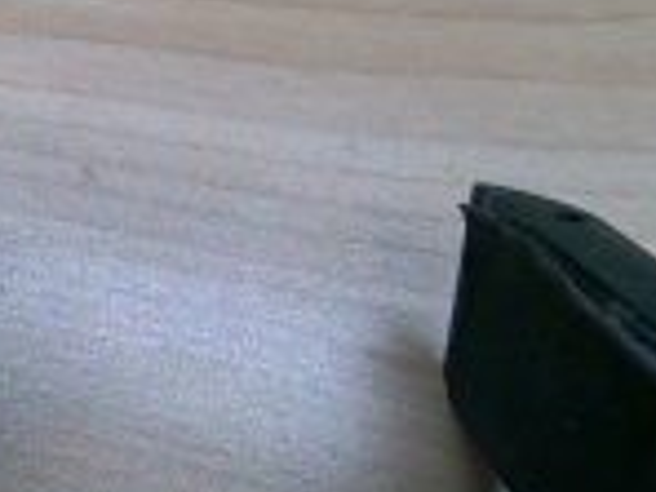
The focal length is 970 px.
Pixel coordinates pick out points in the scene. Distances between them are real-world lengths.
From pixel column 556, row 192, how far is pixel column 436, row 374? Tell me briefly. approx 1.2 inches
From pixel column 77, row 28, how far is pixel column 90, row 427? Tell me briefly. approx 2.2 inches
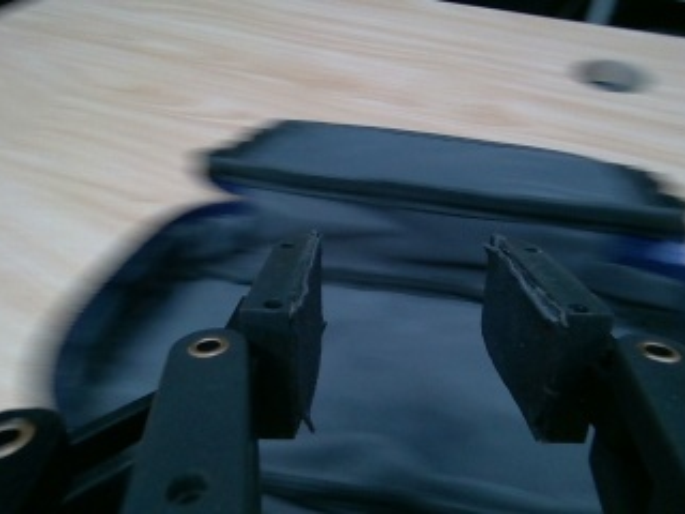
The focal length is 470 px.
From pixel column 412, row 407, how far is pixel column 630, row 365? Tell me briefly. approx 4.5 inches
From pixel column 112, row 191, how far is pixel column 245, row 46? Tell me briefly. approx 7.1 inches
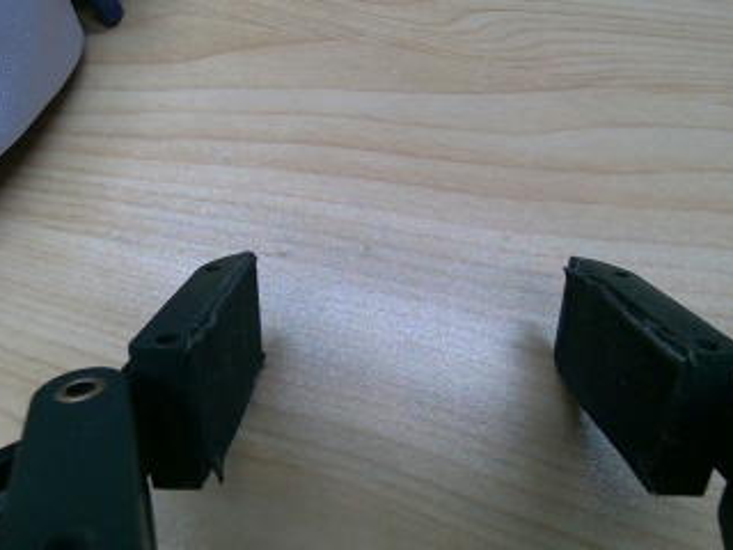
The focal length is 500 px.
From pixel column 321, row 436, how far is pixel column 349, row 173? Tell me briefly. approx 2.6 inches
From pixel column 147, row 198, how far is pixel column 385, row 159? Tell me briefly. approx 2.4 inches
